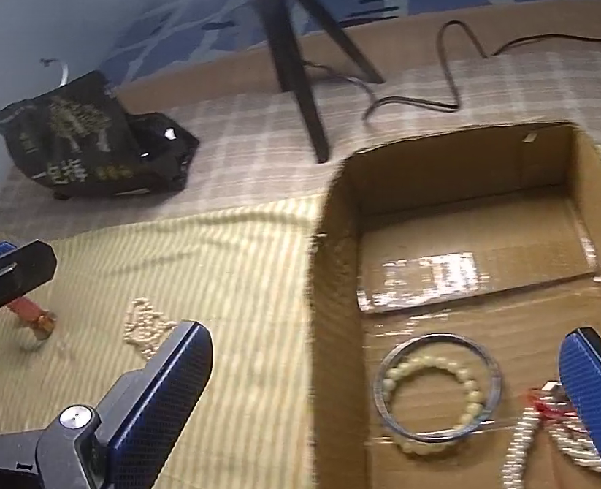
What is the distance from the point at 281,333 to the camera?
1.018 ft

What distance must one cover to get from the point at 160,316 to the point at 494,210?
271 millimetres

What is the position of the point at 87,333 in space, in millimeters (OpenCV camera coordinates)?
(-199, 85, 379)

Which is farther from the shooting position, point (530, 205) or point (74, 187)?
point (74, 187)

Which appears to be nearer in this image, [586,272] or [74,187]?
[586,272]

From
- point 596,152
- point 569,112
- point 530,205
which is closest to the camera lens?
point 596,152

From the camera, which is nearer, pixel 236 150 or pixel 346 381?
pixel 346 381

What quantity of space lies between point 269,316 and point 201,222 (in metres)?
0.120

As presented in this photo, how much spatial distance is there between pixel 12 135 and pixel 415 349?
1.613 feet

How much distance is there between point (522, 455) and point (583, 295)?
0.350 feet

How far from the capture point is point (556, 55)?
0.358 metres

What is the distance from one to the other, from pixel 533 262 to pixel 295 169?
220 millimetres

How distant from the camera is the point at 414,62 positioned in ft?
1.385

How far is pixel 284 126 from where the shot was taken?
1.435 ft

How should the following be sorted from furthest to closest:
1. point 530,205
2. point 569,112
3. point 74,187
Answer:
point 74,187 → point 569,112 → point 530,205

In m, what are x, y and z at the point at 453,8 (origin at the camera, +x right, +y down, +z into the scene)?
(0.184, -0.295, 0.483)

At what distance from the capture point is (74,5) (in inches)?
28.39

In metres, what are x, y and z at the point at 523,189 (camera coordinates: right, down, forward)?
(0.157, -0.037, 0.288)

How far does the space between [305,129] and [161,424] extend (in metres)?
0.333

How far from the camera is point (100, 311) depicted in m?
0.385

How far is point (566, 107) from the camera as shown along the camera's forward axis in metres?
0.323

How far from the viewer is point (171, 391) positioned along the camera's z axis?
0.099 m

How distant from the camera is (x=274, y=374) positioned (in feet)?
0.968
